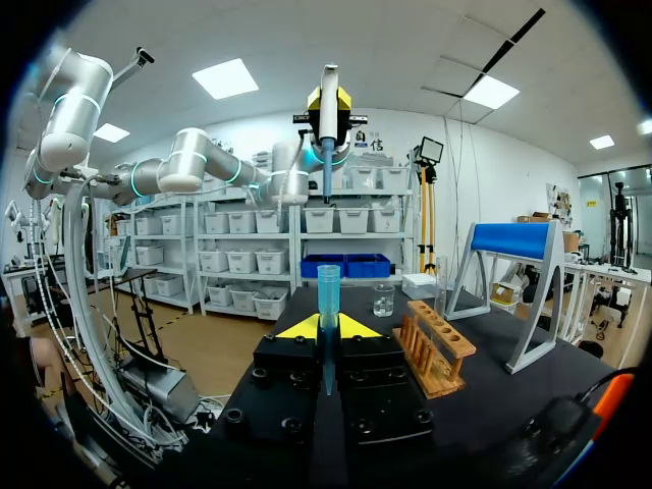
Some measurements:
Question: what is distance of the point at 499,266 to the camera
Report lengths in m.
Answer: roughly 2.514 m

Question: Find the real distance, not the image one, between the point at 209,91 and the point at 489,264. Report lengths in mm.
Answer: roughly 4346 mm

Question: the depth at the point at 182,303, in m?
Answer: roughly 2.138 m

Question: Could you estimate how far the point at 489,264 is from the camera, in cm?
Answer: roughly 253.4 cm

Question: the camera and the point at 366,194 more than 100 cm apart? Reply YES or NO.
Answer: YES

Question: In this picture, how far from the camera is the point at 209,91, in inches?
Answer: roughly 68.2 in

